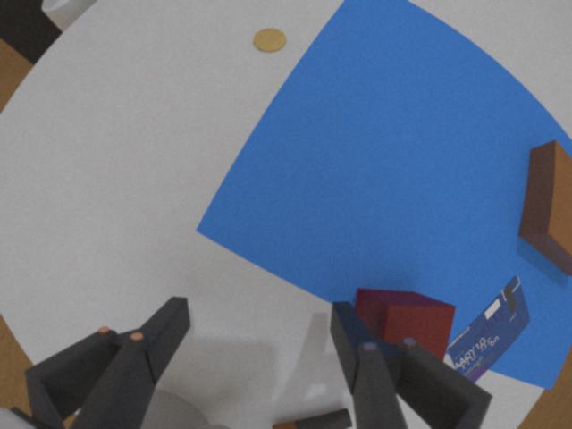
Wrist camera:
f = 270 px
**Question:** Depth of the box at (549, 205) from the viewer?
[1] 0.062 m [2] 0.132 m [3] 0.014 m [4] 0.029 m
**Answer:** 2

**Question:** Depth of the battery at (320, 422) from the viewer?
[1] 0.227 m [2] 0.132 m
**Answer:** 2

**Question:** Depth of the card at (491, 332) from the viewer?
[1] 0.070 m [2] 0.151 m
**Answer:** 2

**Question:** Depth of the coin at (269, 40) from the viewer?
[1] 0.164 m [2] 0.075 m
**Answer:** 1

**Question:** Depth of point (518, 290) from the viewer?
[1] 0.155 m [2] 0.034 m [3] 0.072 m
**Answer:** 1

